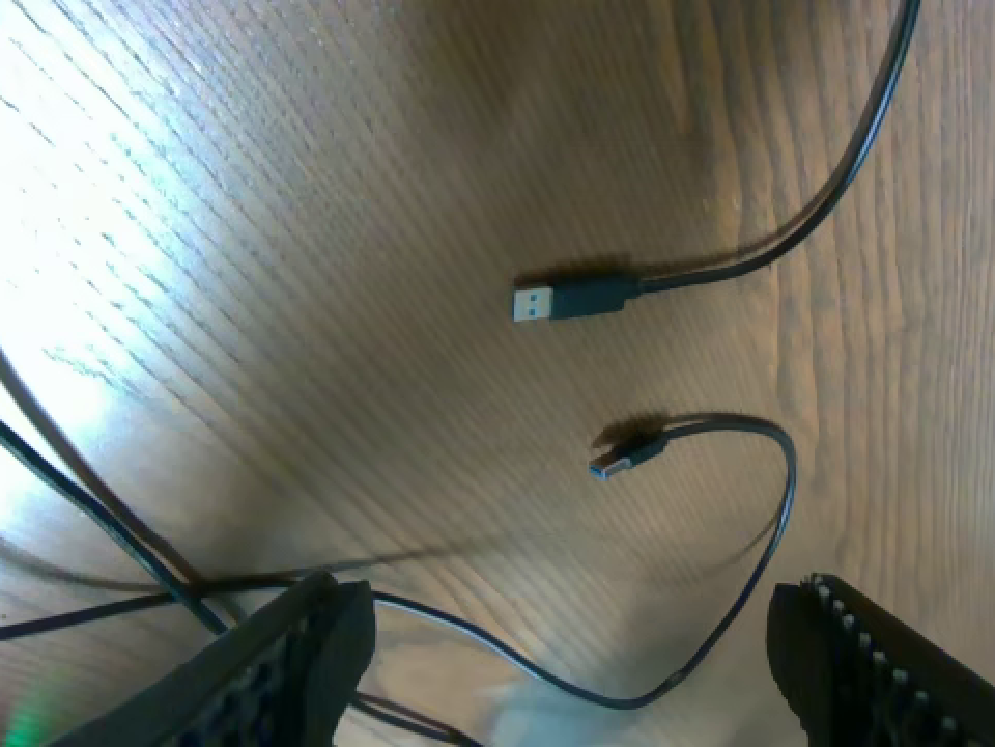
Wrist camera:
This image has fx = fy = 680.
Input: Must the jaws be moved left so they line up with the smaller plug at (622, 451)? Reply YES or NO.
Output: NO
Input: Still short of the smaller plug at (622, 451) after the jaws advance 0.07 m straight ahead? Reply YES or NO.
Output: YES
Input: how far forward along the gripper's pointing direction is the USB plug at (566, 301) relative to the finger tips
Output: Approx. 145 mm.
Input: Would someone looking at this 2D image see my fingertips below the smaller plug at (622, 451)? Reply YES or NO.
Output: YES.
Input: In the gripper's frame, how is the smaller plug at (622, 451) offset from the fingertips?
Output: 21 mm to the right / 83 mm down / 173 mm forward.
